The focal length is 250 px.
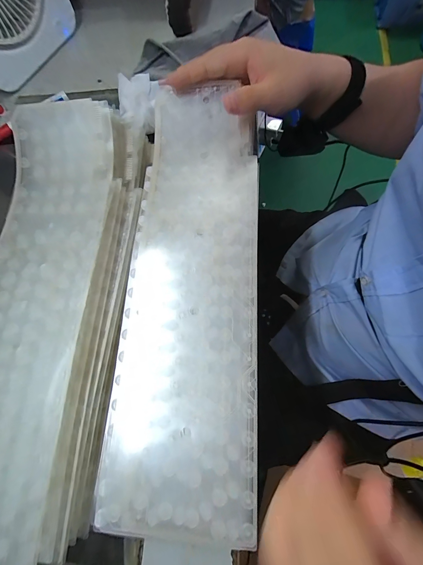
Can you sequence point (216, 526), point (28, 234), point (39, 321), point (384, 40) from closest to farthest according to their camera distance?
point (216, 526)
point (39, 321)
point (28, 234)
point (384, 40)

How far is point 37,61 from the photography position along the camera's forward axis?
0.417 metres

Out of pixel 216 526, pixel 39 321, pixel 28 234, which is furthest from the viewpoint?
pixel 28 234

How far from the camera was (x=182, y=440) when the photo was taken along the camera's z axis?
188mm

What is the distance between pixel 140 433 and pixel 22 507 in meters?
0.094

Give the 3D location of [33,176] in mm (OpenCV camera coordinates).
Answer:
(-191, -114, 265)

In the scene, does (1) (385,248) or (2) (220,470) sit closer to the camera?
(2) (220,470)

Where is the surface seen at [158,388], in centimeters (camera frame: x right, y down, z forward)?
(-4.3, 8.6, 20.0)

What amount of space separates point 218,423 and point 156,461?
0.179 feet

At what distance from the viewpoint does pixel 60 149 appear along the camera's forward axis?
0.851 feet

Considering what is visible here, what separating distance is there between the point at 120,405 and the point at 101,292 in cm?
10.2

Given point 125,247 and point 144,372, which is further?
point 125,247

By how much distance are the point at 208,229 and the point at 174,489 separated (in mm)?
212

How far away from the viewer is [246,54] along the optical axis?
0.238 m

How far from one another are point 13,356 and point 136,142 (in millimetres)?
255

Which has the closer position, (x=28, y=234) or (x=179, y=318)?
(x=179, y=318)

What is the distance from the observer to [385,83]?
0.948 ft

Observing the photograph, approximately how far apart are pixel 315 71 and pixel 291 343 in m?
0.372

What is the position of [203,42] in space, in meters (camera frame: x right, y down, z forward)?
(-0.012, -0.351, 0.360)

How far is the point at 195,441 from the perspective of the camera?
187 mm

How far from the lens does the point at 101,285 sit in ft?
0.779

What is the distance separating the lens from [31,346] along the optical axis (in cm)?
20.9

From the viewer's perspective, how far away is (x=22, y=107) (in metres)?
0.259
